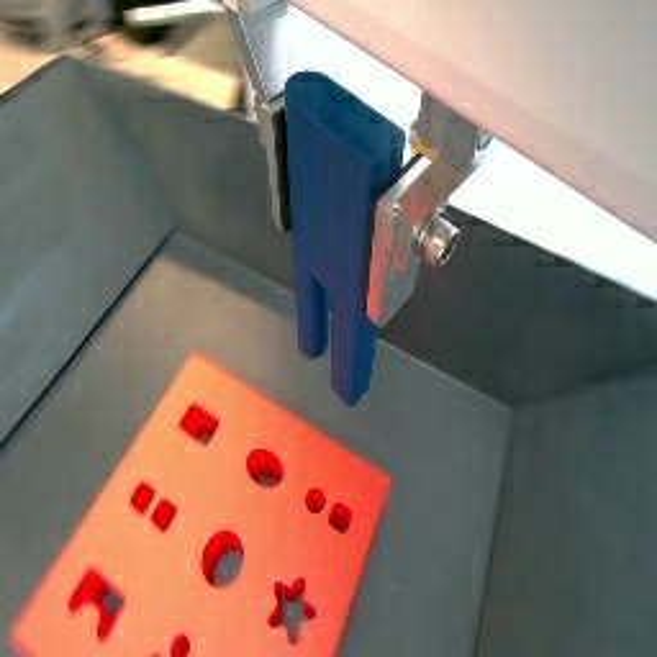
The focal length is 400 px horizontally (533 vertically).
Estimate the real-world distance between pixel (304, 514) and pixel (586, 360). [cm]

roughly 30.8 cm

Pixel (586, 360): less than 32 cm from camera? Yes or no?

No.

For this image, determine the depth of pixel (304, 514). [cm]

Looks like 35.7 cm.

